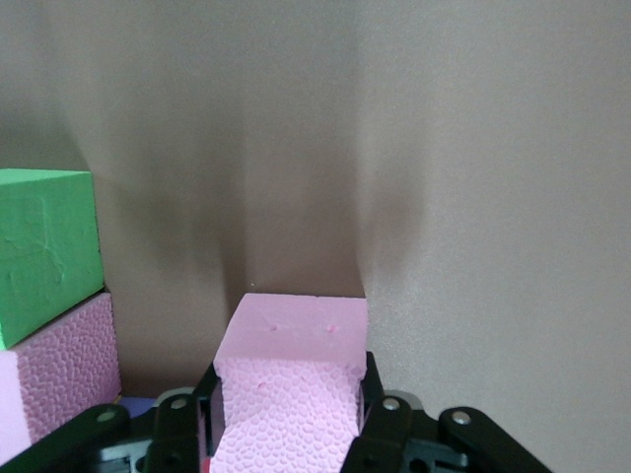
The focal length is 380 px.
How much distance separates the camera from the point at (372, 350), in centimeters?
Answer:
19.4 centimeters.
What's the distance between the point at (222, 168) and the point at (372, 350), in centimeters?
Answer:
11.6 centimeters.
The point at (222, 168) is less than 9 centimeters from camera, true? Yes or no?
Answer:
No.
